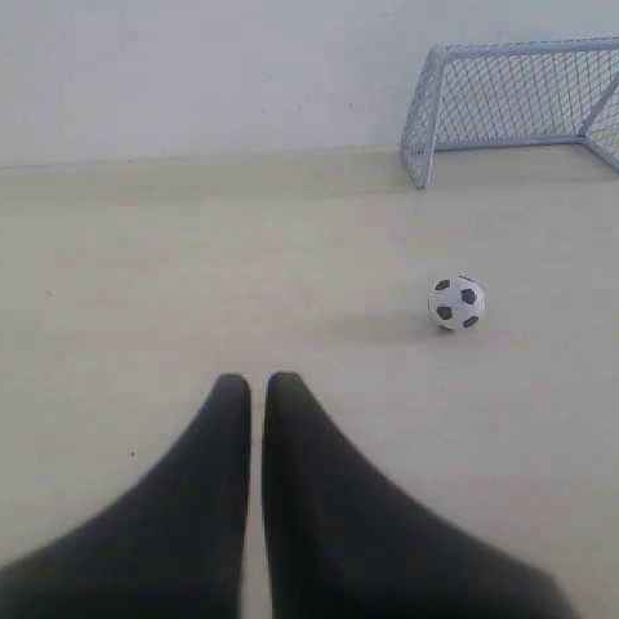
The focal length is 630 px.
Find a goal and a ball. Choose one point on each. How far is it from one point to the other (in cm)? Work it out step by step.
Goal: at (537, 105), depth ≈ 65.4 cm
Ball: at (454, 301), depth ≈ 39.9 cm
Offset across the image ≈ 25.1 cm
Depth offset = 65.4 - 39.9 = 25.5 cm
Straight-line distance = sqrt(offset across the image^2 + depth offset^2) = sqrt(25.1^2 + 25.5^2) = 35.8 cm
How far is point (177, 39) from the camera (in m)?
0.611
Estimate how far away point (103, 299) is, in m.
0.467
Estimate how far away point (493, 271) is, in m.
0.477
